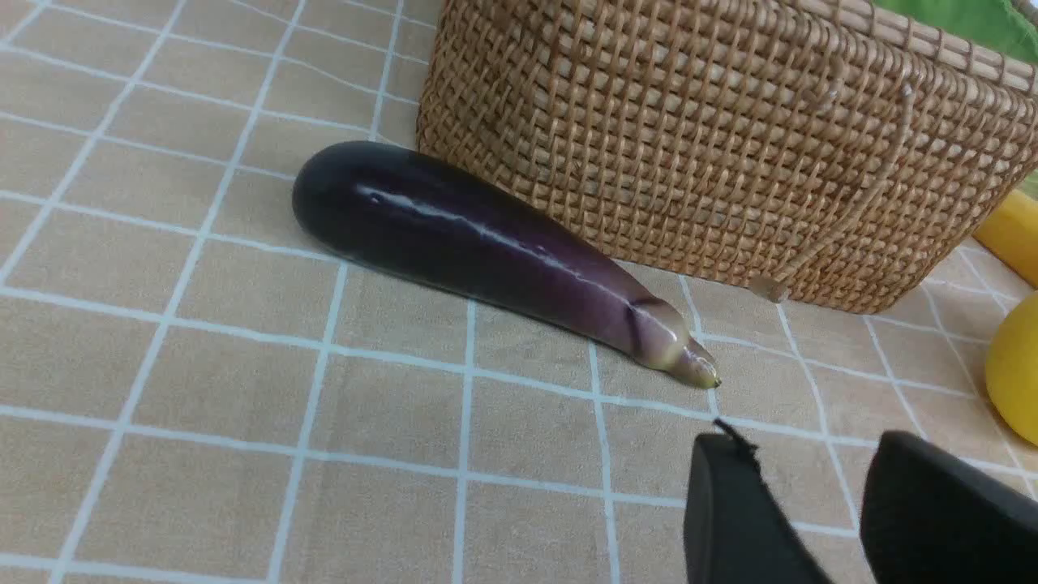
need width of the eggplant
3.8 cm

What's the biggest dimension of the eggplant?
14.7 cm

